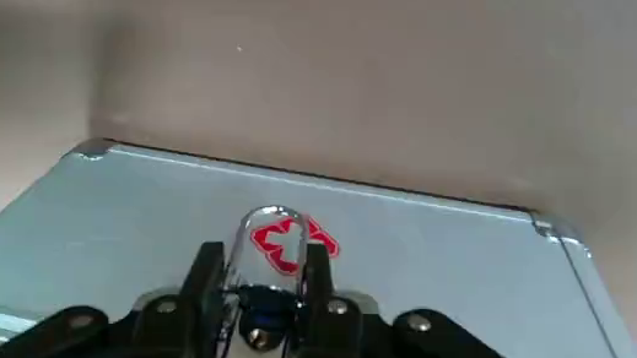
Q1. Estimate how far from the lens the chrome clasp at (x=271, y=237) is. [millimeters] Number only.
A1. 178

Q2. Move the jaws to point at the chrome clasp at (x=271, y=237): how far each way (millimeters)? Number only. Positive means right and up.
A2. [0, 2]

